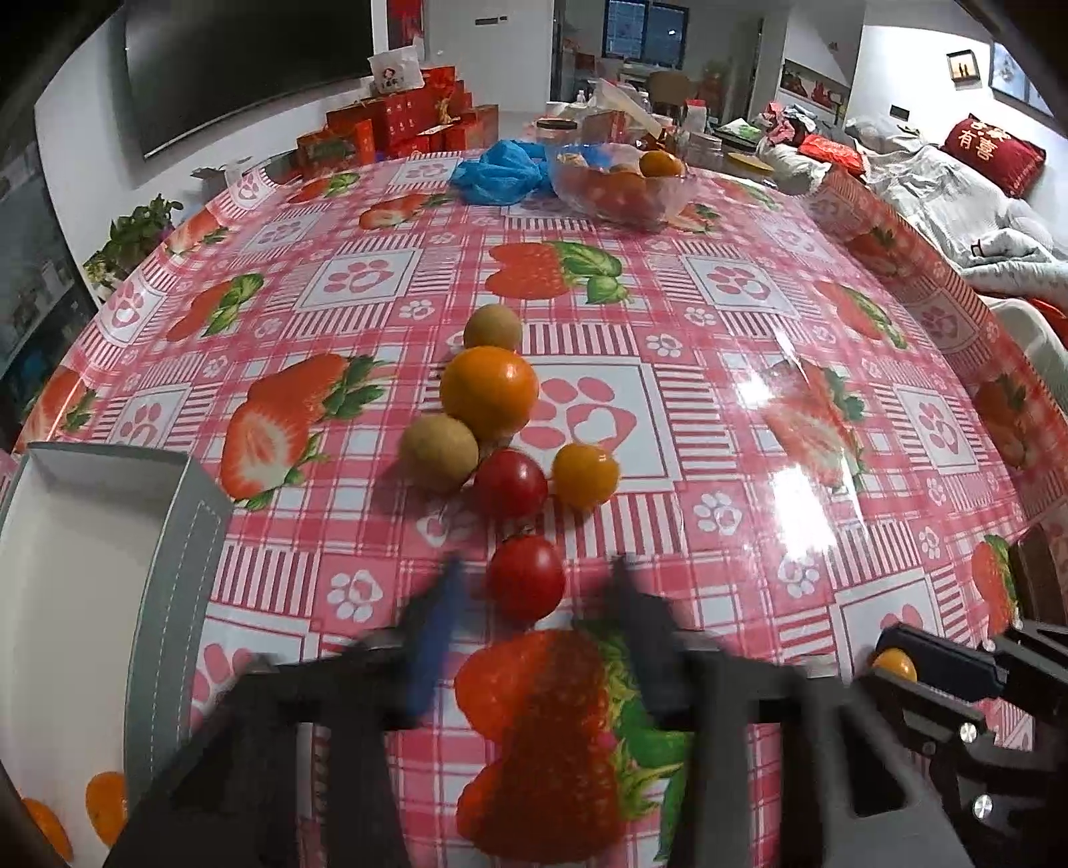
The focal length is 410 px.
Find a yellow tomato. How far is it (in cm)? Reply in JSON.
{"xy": [586, 476], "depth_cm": 13.1}
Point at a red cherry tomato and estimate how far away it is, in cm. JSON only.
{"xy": [524, 577], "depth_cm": 11.1}
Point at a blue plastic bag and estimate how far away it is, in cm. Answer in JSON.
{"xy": [497, 170], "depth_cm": 29.5}
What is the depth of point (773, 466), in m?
0.156
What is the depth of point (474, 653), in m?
0.113
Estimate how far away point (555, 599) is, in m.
0.114
